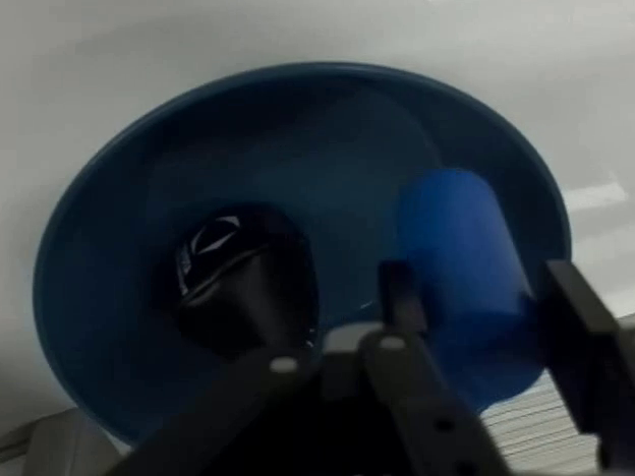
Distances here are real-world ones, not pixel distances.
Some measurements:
What's the as-the-crow-flies distance from point [178, 62] to point [337, 150]? No need to be exact.
3 in
How far is point [73, 45] from where the picture was taken? No need to be exact.
10 in
How far away from the viewer does point [337, 150] sit? No need to be exact.
11 in
